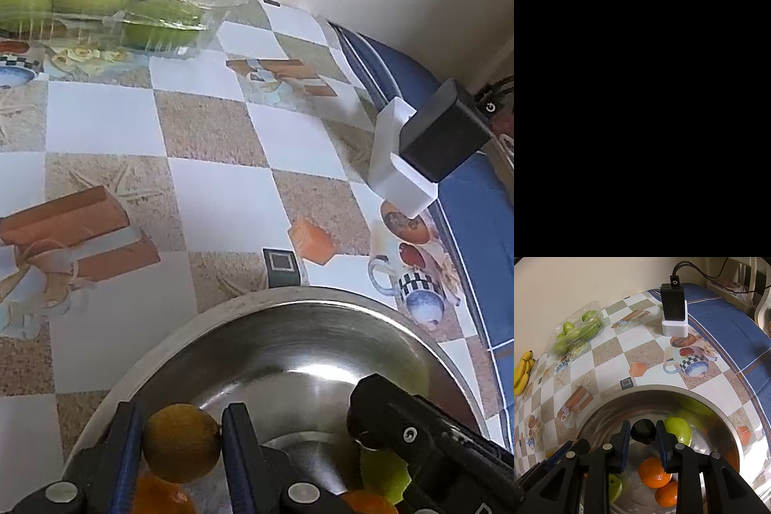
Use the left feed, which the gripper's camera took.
farther-by the surface at <241, 369> vs the surface at <225, 432>:
0.068 meters.
farther-by the surface at <87, 355> vs the yellow fruit near <181, 440>:
0.049 meters.
farther-by the surface at <26, 92> vs the surface at <50, 472>:
0.075 meters.
the surface at <175, 437> distance to camera:
0.104 meters.
the surface at <492, 375> distance from lens:
0.270 meters.
3D dist the yellow fruit near <181, 440> to the surface at <87, 355>:
0.069 meters.
